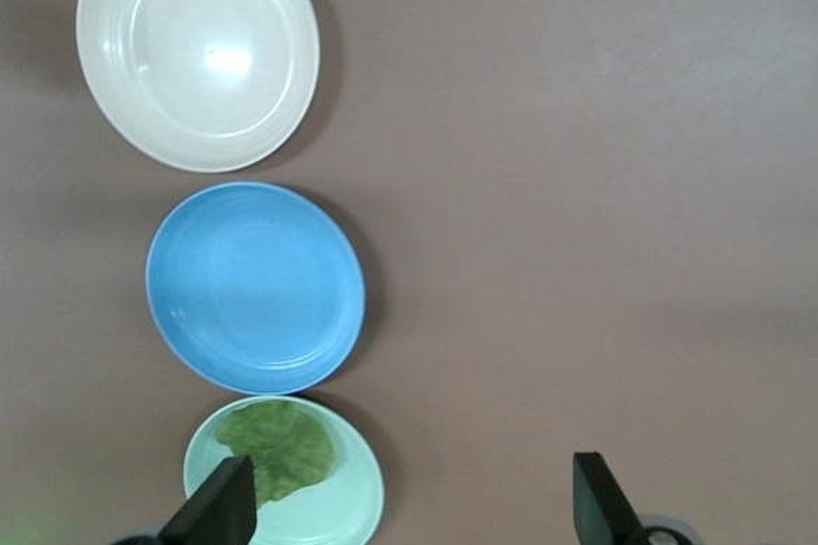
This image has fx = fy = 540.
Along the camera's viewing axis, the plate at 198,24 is 17.7 inches out.
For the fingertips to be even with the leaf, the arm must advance 13.9 inches.
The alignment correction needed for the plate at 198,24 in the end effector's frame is 7.8 inches to the left and 8.9 inches up.
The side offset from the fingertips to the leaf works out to 5.8 inches to the left.
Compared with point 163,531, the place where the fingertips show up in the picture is higher.
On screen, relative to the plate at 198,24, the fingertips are lower.
